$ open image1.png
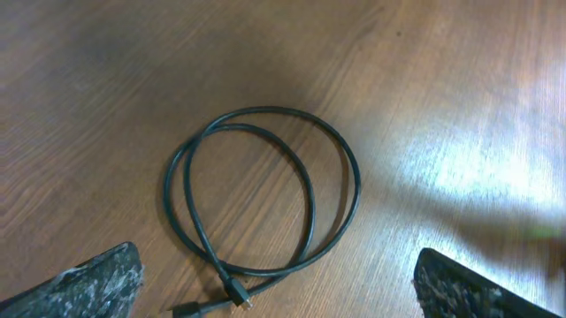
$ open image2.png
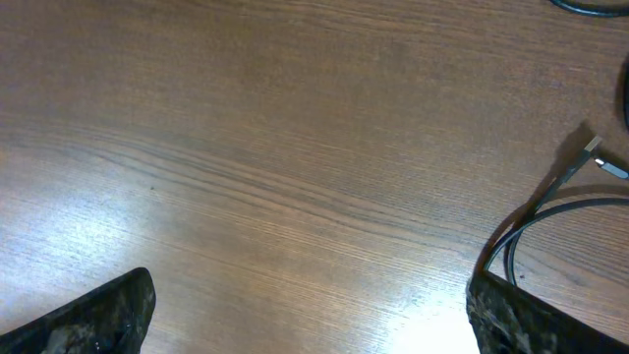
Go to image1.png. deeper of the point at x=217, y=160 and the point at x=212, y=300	The point at x=217, y=160
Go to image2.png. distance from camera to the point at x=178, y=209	33 centimetres
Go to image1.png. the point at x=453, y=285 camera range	8 centimetres
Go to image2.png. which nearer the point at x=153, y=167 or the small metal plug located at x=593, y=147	The small metal plug located at x=593, y=147
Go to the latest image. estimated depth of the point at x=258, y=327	33 centimetres
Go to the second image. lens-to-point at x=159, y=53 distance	31 centimetres
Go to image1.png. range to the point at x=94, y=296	7 centimetres
